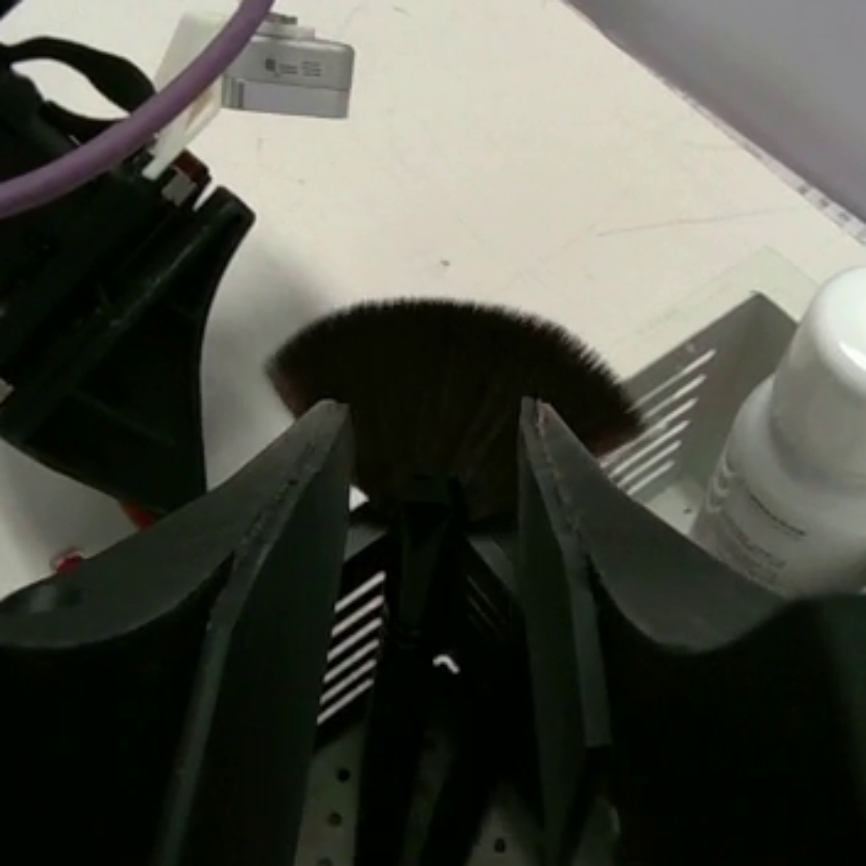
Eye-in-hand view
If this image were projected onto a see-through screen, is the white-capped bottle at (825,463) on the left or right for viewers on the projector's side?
Right
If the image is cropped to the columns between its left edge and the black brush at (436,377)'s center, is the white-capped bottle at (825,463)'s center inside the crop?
No
